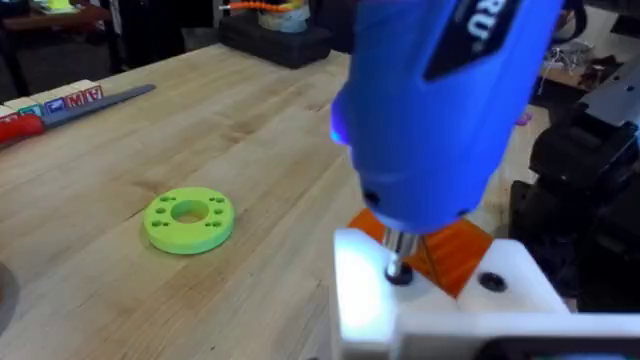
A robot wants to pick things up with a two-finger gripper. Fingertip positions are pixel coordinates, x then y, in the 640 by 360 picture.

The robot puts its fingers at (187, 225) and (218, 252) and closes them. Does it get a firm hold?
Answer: Yes

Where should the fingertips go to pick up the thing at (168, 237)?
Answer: [[143, 257], [190, 221]]

